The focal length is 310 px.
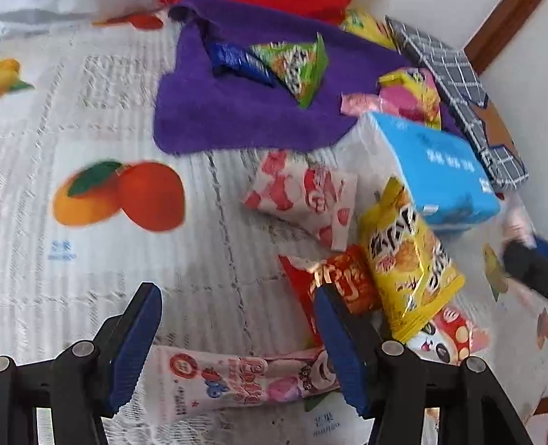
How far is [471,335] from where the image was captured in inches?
6.02

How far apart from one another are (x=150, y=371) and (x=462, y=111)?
450mm

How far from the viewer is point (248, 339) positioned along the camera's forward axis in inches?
6.05

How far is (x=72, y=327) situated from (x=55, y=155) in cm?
11.1

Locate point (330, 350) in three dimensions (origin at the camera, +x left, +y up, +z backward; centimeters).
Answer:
(-2.0, -4.4, -9.7)

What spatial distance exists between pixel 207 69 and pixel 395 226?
162 mm

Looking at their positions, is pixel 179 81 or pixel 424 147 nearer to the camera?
pixel 179 81

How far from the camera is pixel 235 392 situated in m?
0.119

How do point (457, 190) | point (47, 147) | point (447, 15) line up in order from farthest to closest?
point (447, 15)
point (457, 190)
point (47, 147)

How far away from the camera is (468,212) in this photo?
0.704 feet

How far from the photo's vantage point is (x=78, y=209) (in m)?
0.148

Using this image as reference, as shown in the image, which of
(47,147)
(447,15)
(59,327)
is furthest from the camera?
(447,15)

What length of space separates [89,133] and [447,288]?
25.6 centimetres

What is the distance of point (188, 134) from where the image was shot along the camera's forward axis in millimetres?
186

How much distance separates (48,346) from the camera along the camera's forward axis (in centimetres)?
10.9

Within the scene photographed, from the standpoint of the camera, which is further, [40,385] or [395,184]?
[395,184]

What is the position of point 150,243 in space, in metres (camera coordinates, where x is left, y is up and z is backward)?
(0.068, -0.012, -0.158)

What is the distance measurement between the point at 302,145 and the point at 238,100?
6.5 cm

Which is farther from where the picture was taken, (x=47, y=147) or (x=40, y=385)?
(x=47, y=147)

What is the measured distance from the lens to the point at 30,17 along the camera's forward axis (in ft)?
0.585

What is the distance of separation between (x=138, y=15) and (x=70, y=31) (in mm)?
85

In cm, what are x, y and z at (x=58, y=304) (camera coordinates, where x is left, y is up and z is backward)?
(10.7, -4.3, -12.1)

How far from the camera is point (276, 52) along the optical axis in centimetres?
25.0
